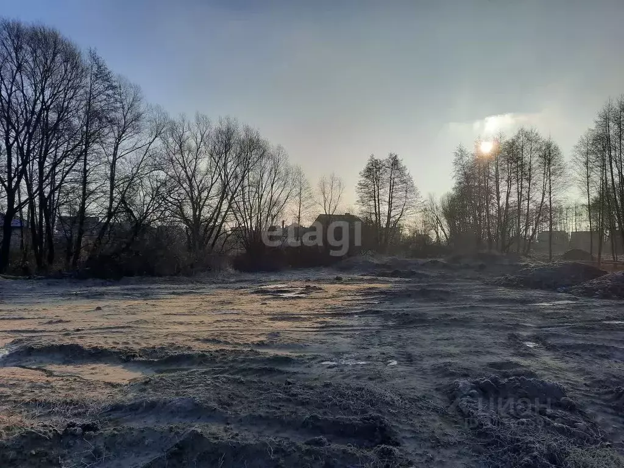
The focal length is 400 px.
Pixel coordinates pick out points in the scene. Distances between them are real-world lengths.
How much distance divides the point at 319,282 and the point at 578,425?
18.0 meters

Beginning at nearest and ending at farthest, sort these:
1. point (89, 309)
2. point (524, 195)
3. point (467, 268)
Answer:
point (89, 309) → point (467, 268) → point (524, 195)

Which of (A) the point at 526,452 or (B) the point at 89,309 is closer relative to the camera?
(A) the point at 526,452

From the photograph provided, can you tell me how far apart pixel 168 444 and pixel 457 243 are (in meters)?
46.0

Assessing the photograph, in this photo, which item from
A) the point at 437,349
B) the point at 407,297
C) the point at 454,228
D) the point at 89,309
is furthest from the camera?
the point at 454,228

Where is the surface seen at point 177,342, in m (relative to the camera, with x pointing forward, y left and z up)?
(7.57, 2.53, -2.05)

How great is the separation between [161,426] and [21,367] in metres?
3.54

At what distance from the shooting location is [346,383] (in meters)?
5.18

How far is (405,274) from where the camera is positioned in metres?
25.4

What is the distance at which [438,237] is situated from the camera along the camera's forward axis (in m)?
65.8

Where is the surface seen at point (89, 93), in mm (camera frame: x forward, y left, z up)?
(26594, 14685, 9286)

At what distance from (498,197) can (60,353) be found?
42542 millimetres

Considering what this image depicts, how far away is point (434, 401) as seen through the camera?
4766 mm

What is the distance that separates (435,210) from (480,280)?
47.6 m

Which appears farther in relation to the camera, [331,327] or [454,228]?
[454,228]

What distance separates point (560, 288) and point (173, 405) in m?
17.0

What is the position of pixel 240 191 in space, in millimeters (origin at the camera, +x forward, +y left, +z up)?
(40562, 7220, 4332)

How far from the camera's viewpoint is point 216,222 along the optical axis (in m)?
38.0

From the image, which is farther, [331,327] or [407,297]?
[407,297]

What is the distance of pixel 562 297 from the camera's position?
1459 centimetres

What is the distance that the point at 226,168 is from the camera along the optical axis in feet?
130

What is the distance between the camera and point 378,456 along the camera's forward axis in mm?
3633

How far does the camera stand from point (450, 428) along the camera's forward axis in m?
4.15
